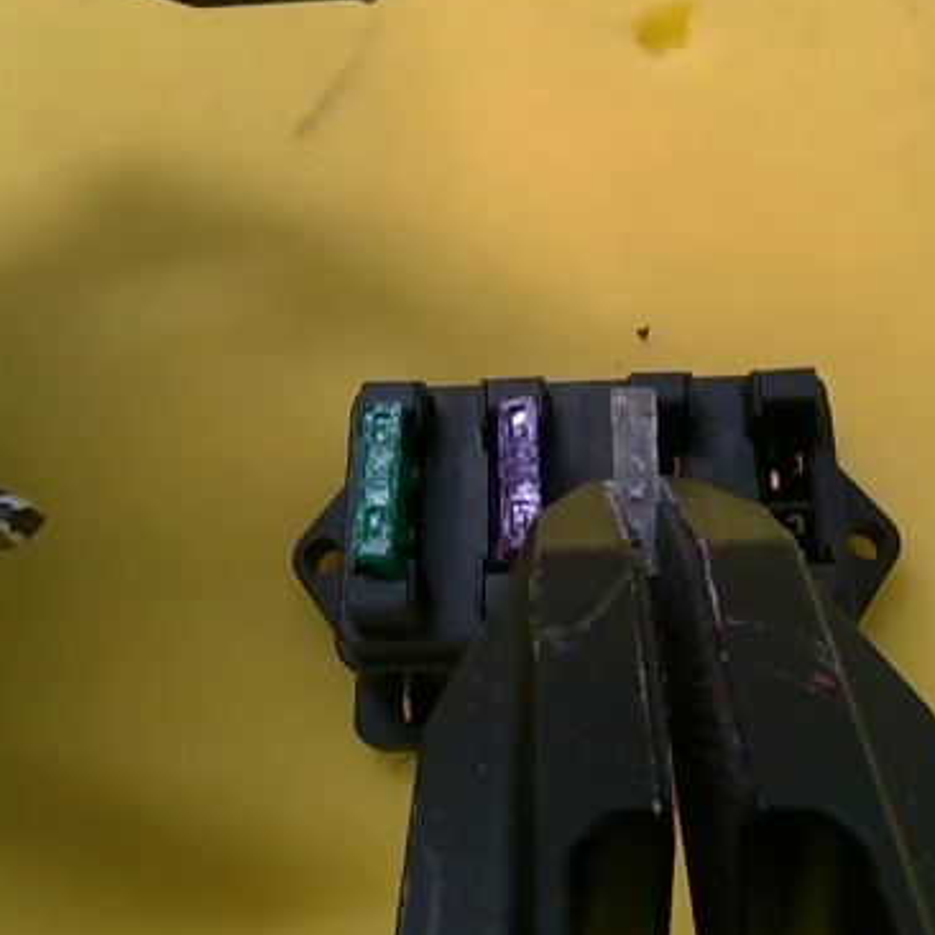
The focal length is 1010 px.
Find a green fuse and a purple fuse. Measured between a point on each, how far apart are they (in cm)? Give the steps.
Green fuse: at (381, 430), depth ≈ 12.5 cm
Purple fuse: at (517, 412), depth ≈ 13.0 cm
Gap across the image ≈ 1.7 cm
Depth gap = 13.0 − 12.5 = 0.5 cm
Total distance = √(gap across the image² + depth gap²) = √(1.7² + 0.5²) = 1.8 cm
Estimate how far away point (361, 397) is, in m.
0.13
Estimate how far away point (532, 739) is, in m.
0.06
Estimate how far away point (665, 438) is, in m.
0.14
